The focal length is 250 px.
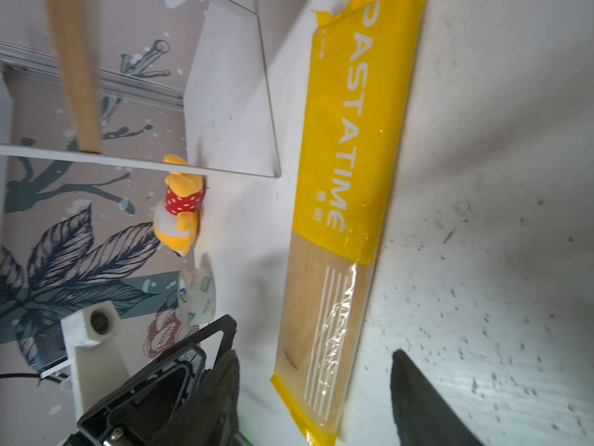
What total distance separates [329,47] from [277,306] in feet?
0.78

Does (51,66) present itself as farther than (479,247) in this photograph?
Yes

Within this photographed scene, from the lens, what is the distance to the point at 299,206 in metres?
0.21

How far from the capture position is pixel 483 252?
11.4 centimetres

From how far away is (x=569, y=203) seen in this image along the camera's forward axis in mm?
89

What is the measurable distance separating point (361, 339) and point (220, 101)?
422 mm

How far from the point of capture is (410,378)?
0.246ft

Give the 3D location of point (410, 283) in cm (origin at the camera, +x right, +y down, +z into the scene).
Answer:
(7.0, 3.4, 14.9)

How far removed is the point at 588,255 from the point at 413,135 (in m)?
0.09

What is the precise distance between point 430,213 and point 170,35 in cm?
69.8

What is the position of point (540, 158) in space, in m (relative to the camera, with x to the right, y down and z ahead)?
(0.101, -0.025, 0.096)

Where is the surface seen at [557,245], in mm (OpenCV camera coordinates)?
(104, 8, 92)

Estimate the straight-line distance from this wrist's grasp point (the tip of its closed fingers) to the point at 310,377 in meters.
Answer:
0.12

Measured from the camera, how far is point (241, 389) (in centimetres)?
38.5

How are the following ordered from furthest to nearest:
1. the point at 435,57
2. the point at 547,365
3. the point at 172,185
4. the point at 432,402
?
1. the point at 172,185
2. the point at 435,57
3. the point at 547,365
4. the point at 432,402

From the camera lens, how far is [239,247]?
1.255ft

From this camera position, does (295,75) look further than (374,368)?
Yes

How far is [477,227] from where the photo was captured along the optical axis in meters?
0.12

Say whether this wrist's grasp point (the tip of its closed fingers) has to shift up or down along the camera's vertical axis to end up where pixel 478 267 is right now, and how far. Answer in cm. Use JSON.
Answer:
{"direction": "up", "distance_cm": 2.9}

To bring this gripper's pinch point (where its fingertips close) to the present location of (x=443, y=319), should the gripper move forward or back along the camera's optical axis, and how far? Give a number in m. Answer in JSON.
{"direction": "forward", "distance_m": 0.036}

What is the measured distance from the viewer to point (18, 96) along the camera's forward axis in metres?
0.59

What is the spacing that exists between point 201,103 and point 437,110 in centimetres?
53.2

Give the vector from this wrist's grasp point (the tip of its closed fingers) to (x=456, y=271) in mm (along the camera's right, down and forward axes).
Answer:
(77, -25, 30)

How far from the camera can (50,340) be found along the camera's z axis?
218mm

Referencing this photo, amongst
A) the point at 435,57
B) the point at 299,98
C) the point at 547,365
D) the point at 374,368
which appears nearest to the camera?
the point at 547,365

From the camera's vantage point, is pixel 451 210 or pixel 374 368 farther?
pixel 374 368

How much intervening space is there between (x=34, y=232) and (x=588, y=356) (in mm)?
796
